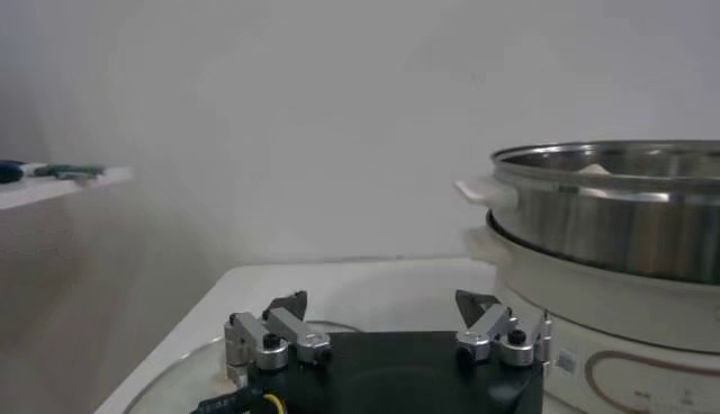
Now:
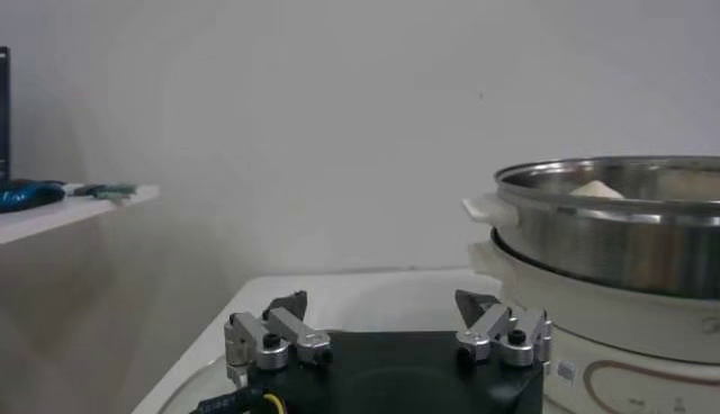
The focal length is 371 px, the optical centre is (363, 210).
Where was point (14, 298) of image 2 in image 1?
out of view
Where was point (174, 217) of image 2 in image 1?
[152, 203]
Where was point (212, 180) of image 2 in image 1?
[191, 164]
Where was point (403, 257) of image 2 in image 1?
[392, 245]
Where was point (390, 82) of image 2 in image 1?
[381, 62]
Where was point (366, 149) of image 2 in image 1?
[354, 132]
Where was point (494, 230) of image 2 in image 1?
[490, 214]
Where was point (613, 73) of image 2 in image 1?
[610, 57]
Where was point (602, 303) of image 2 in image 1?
[606, 289]
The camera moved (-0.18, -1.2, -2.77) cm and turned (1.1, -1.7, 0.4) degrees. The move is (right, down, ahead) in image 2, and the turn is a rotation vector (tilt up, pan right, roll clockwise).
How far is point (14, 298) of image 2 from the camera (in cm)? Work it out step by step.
Same point in image 1: out of view, so can't triangulate
Depth by eye ~ 79.7 cm
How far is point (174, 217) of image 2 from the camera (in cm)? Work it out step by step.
Same point in image 1: (152, 203)
Lens distortion: small
Without the rotation = (152, 203) rotated by (-1.1, 1.7, -0.4) degrees = (166, 212)
Parallax in x = 166 - 174 = -8 px, too small to triangulate
Depth by eye ~ 73.8 cm
